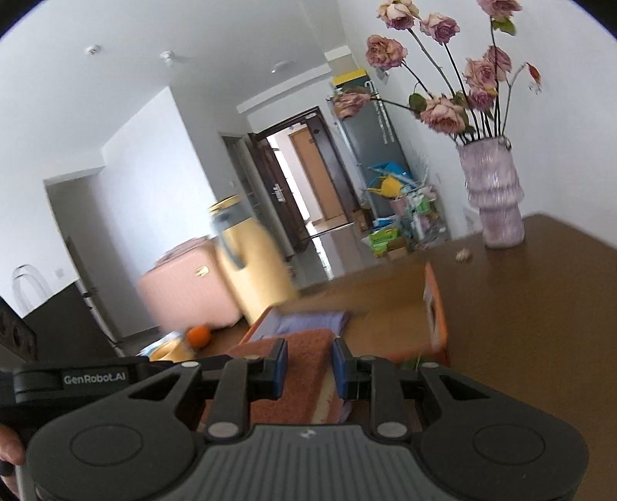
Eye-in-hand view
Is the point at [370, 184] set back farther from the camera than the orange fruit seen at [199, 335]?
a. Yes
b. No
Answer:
a
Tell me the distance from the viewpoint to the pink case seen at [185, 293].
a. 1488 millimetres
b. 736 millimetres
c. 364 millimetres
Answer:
b
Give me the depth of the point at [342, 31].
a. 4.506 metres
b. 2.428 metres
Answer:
b
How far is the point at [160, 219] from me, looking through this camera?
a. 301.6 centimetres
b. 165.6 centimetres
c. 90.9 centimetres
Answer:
a
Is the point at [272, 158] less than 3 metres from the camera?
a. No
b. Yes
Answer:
a
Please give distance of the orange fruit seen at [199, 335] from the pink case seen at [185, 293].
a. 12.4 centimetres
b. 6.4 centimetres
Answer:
a
